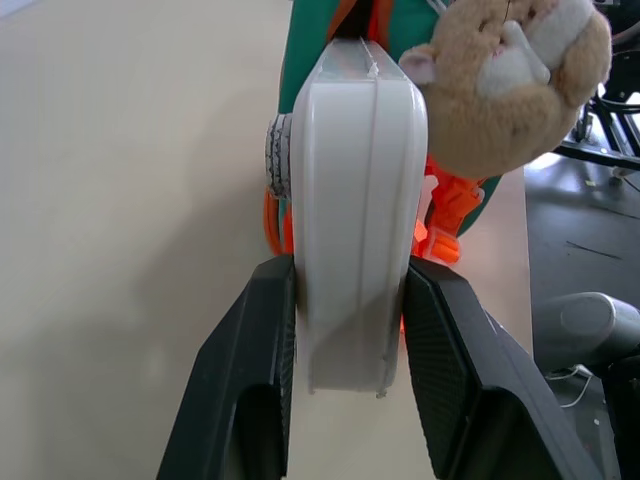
- What is the distance between the camera and the box at (x=355, y=199)?
- 7.8 centimeters
- camera to the spot at (x=428, y=293) distance pls
- 7.3 centimeters
- I want to know how far the spot at (x=319, y=295) is from the camera.
- 8.7 centimeters
- What's the spatial distance between the box at (x=355, y=199) and the spot at (x=598, y=72)?
- 12.8 centimeters
- distance from camera to the spot at (x=598, y=72)?
- 14.3 centimeters
